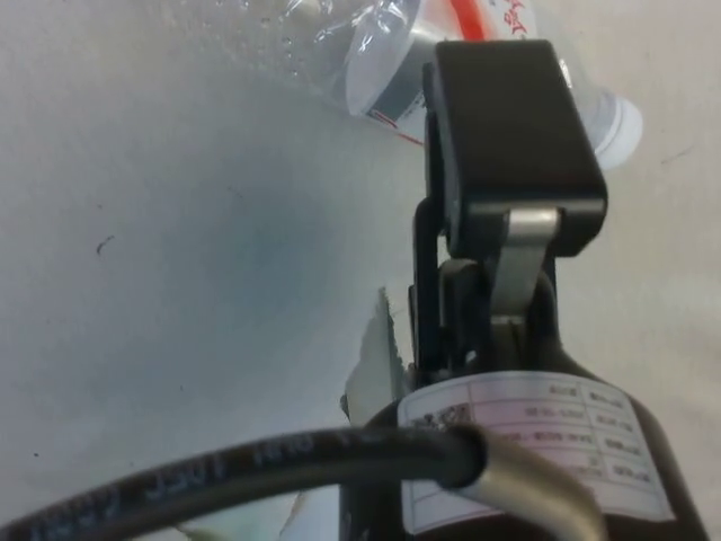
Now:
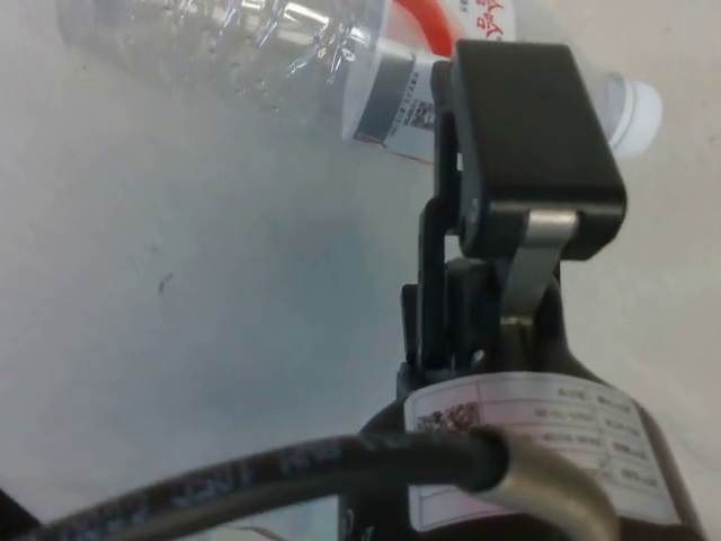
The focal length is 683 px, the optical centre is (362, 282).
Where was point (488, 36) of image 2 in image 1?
[512, 32]
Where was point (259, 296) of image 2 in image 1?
[207, 268]
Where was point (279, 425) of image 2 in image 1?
[201, 404]
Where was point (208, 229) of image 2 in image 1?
[167, 191]
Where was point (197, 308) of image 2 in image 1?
[137, 274]
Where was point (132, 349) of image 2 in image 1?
[54, 313]
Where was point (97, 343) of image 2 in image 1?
[15, 302]
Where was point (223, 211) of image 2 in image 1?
[187, 174]
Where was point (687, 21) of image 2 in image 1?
[666, 50]
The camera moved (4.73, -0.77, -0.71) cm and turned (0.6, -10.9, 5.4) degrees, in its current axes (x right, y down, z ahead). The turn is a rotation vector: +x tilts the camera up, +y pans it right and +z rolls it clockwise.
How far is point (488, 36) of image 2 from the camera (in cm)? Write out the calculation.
In image 1: (512, 32)
Lens distortion: small
With the camera's turn undone = (512, 32) rotated by (-0.6, 10.9, -5.4) degrees = (629, 5)
Parallax in x = 629 − 488 = 141 px
Pixels from centre = 629 − 362 = 267 px
Depth = (focal length × move right − pixels from centre × move ahead) / parallax = (683 × 4.73 − 267 × (-0.71)) / 141 = (3230.59 − (-189.57)) / 141 = 3420.16 / 141 = 24.3 cm
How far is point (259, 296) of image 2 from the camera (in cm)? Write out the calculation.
In image 1: (207, 268)
Lens distortion: small
With the camera's turn undone = (207, 268) rotated by (-0.6, 10.9, -5.4) degrees = (339, 284)
Parallax in x = 339 − 259 = 80 px
Pixels from centre = 339 − 362 = -23 px
Depth = (focal length × move right − pixels from centre × move ahead) / parallax = (683 × 4.73 − (-23) × (-0.71)) / 80 = (3230.59 − 16.33) / 80 = 3214.26 / 80 = 40.2 cm
